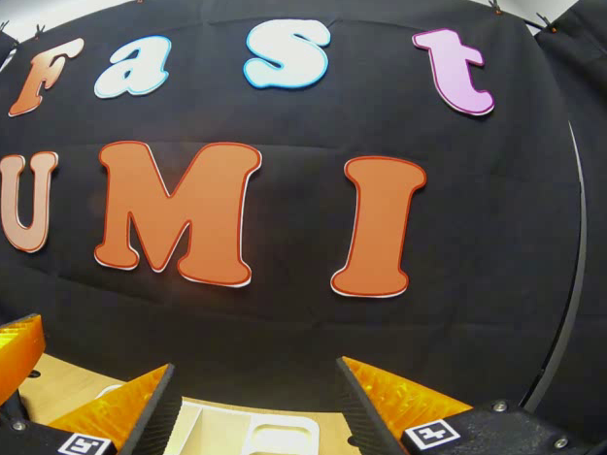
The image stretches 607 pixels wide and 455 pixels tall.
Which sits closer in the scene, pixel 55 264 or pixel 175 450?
pixel 175 450

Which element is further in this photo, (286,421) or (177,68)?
(177,68)

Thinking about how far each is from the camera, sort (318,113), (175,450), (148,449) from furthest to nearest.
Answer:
(318,113) > (175,450) > (148,449)

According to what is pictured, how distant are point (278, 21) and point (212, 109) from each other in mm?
308

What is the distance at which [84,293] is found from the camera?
59.8cm

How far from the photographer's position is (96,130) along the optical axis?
1.932ft

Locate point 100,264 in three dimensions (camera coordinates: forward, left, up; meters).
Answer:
(0.591, 0.451, -0.096)

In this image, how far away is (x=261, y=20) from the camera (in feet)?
1.943

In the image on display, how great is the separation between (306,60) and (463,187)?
17.35 inches

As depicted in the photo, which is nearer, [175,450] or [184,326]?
[175,450]

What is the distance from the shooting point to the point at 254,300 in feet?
1.963

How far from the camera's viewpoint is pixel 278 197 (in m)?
0.580

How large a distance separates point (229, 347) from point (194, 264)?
222 mm

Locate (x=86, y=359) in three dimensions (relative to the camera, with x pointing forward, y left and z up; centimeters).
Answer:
(62.1, 56.3, -41.4)

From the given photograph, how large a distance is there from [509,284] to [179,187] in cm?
76.7

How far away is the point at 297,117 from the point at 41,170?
2.187ft

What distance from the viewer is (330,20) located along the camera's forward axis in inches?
22.90

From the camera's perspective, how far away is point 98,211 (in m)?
0.587

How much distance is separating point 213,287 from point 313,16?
0.743 meters

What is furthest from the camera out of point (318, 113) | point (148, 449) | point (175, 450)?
point (318, 113)

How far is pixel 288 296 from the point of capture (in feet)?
1.963

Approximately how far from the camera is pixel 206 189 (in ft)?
1.889

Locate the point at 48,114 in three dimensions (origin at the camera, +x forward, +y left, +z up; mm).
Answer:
(595, 685, 367)
